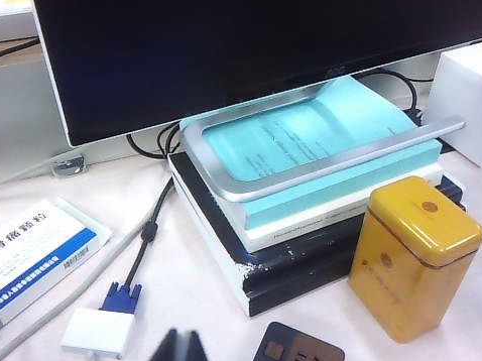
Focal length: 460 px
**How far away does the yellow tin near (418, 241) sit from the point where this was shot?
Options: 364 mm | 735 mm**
364 mm

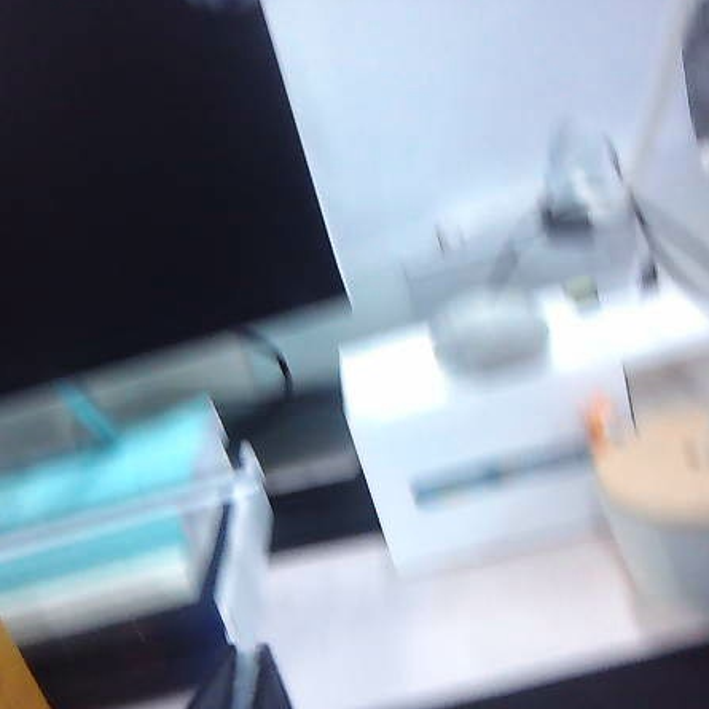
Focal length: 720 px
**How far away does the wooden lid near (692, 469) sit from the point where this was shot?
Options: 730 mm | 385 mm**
385 mm

